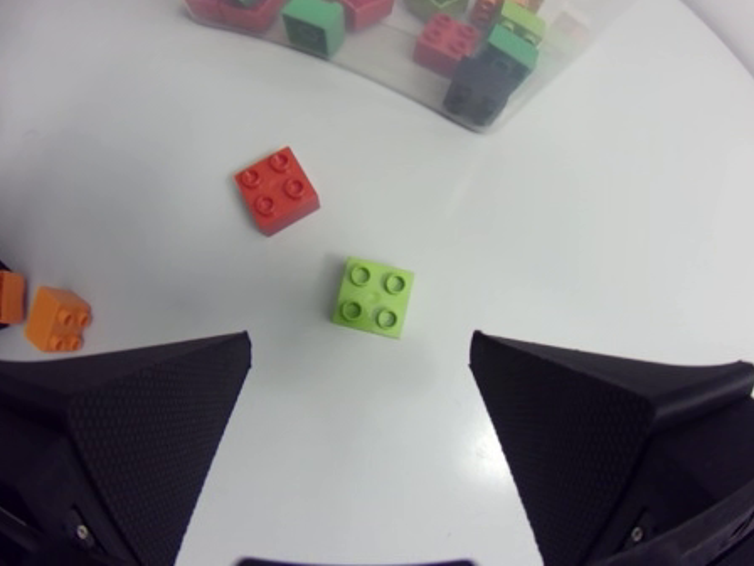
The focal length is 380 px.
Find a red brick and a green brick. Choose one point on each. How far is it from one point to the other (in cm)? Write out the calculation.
Red brick: pixel (278, 187), depth ~ 17.9 cm
Green brick: pixel (376, 297), depth ~ 17.1 cm
Offset in the image plane ~ 6.9 cm
Depth offset = 17.9 - 17.1 = 0.8 cm
Total distance = sqrt(offset in the image plane**2 + depth offset**2) = sqrt(6.9**2 + 0.8**2) = 6.9 cm
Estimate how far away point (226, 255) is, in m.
0.190
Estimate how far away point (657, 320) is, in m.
0.195
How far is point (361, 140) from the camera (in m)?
0.208
